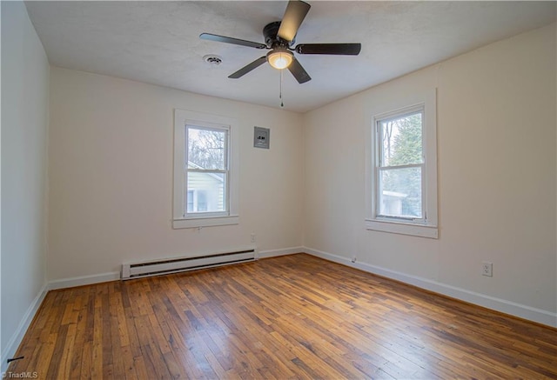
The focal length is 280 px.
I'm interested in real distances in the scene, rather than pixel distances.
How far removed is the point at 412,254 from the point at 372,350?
1.71 meters

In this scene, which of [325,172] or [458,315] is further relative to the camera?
[325,172]

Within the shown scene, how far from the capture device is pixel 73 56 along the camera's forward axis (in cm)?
300

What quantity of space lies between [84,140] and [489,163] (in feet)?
14.8

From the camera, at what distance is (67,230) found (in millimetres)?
3320

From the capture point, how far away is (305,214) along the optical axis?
5.22 metres

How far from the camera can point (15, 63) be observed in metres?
2.03

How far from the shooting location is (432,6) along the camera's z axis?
217 centimetres

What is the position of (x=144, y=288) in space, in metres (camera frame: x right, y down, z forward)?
(-1.58, 1.16, 3.32)

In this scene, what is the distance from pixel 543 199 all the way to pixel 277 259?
3.45 metres

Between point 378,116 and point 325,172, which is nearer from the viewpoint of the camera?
point 378,116

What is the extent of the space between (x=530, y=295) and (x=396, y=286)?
48.6 inches

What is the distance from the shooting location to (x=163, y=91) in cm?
393

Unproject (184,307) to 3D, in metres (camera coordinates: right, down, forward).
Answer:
(-0.93, 1.16, 2.79)

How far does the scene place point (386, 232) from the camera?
3.73 meters

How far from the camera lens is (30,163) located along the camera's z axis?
249 centimetres

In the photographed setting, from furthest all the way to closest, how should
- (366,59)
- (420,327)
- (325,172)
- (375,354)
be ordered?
1. (325,172)
2. (366,59)
3. (420,327)
4. (375,354)

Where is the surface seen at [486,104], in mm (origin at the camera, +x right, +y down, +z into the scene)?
(2068, -846, 2787)

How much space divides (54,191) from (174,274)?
5.73ft

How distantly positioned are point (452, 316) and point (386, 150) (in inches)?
83.7

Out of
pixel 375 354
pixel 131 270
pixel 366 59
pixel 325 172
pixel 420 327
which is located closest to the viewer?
pixel 375 354

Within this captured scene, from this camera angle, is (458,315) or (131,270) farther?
(131,270)

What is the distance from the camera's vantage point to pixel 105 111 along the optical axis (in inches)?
140
